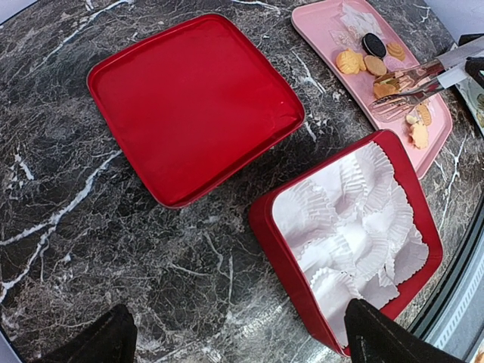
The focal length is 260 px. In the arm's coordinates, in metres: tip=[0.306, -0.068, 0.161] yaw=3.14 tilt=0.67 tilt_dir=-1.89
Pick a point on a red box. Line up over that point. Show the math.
Red box: pixel (276, 249)
Where the gripper would land: (203, 273)
Offset right in the picture ≈ 0.058 m
Offset up in the picture ≈ 0.023 m
Picture right, in the arm's axes = (cos(yaw), sin(yaw)) = (cos(3.14), sin(3.14)) = (-1.000, 0.002)
Picture up, in the arm's axes = (-sin(yaw), cos(yaw)) = (-0.002, -1.000)
Move = offset right × picture right + offset up × picture up = 0.058 × (-1.000, 0.002) + 0.023 × (-0.002, -1.000) = (-0.058, -0.023) m
Goal = tip + move = (0.306, -0.068) + (-0.058, -0.023) = (0.248, -0.091) m
Length of the move = √((-0.058)² + (-0.023)²) = 0.062 m
Lined up before the move (within 0.02 m)? 0.062 ≥ 0.02, so no
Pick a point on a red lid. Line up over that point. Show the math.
Red lid: pixel (192, 102)
Where the gripper would land: (203, 273)
Offset right in the picture ≈ -0.013 m
Offset up in the picture ≈ 0.172 m
Picture right, in the arm's axes = (cos(yaw), sin(yaw)) = (cos(3.14), sin(3.14)) = (-1.000, 0.002)
Picture up, in the arm's axes = (-sin(yaw), cos(yaw)) = (-0.002, -1.000)
Move = offset right × picture right + offset up × picture up = -0.013 × (-1.000, 0.002) + 0.172 × (-0.002, -1.000) = (0.013, -0.172) m
Goal = tip + move = (0.306, -0.068) + (0.013, -0.172) = (0.319, -0.240) m
Length of the move = √(0.013² + (-0.172)²) = 0.172 m
Lined up before the move (within 0.02 m)? 0.172 ≥ 0.02, so no
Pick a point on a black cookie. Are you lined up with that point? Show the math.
Black cookie: pixel (373, 45)
Where the gripper would land: (203, 273)
Offset right in the picture ≈ 0.256 m
Offset up in the picture ≈ 0.314 m
Picture right, in the arm's axes = (cos(yaw), sin(yaw)) = (cos(3.14), sin(3.14)) = (-1.000, 0.002)
Picture up, in the arm's axes = (-sin(yaw), cos(yaw)) = (-0.002, -1.000)
Move = offset right × picture right + offset up × picture up = 0.256 × (-1.000, 0.002) + 0.314 × (-0.002, -1.000) = (-0.257, -0.313) m
Goal = tip + move = (0.306, -0.068) + (-0.257, -0.313) = (0.049, -0.381) m
Length of the move = √((-0.257)² + (-0.313)²) = 0.405 m
Lined up (within 0.02 m)? 0.405 ≥ 0.02, so no
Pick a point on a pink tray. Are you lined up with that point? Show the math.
Pink tray: pixel (314, 19)
Where the gripper would land: (203, 273)
Offset right in the picture ≈ 0.156 m
Offset up in the picture ≈ 0.343 m
Picture right, in the arm's axes = (cos(yaw), sin(yaw)) = (cos(3.14), sin(3.14)) = (-1.000, 0.002)
Picture up, in the arm's axes = (-sin(yaw), cos(yaw)) = (-0.002, -1.000)
Move = offset right × picture right + offset up × picture up = 0.156 × (-1.000, 0.002) + 0.343 × (-0.002, -1.000) = (-0.157, -0.343) m
Goal = tip + move = (0.306, -0.068) + (-0.157, -0.343) = (0.149, -0.411) m
Length of the move = √((-0.157)² + (-0.343)²) = 0.377 m
Lined up (within 0.02 m)? 0.377 ≥ 0.02, so no
